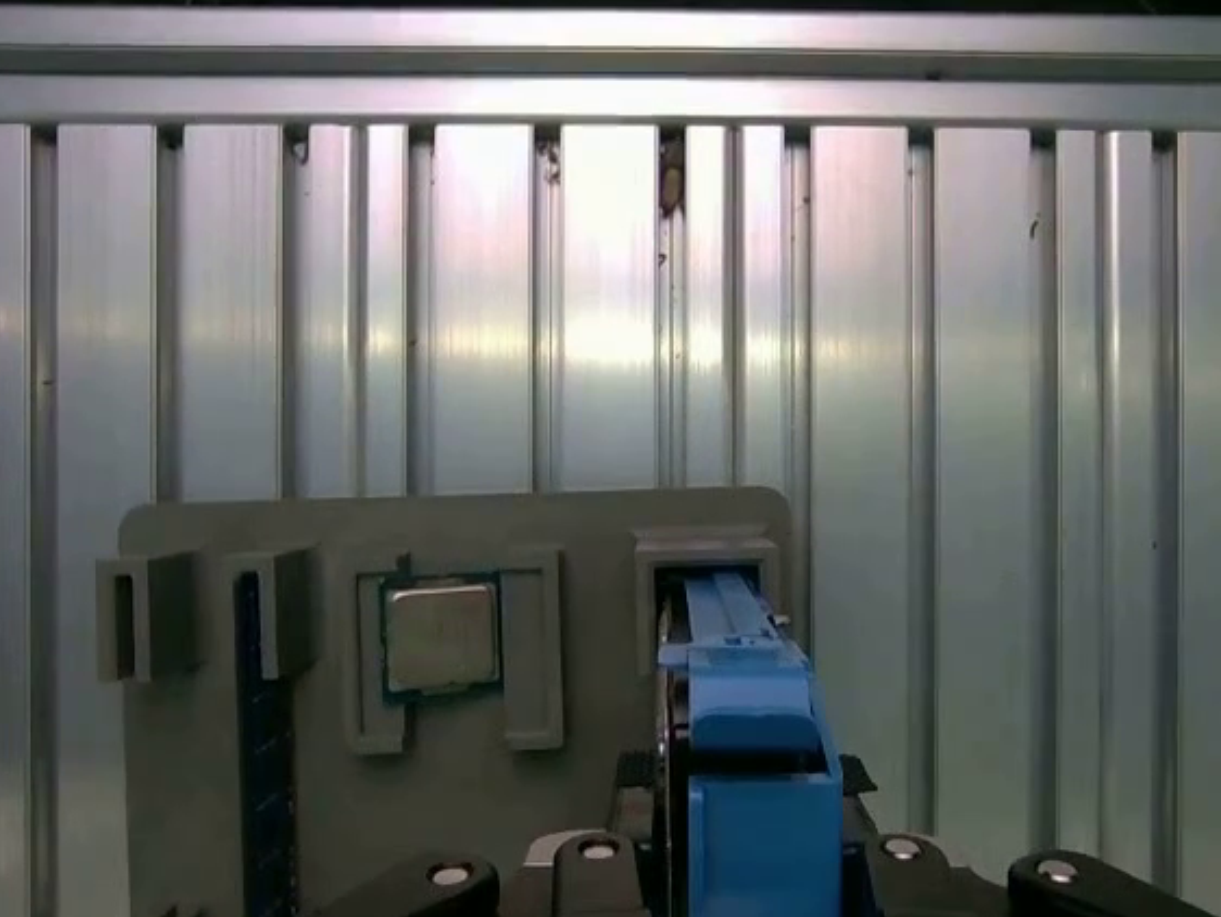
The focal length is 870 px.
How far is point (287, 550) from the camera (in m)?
0.263
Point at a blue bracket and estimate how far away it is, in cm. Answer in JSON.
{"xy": [761, 824], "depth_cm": 11.7}
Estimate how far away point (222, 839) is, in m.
0.264
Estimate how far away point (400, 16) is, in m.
0.273
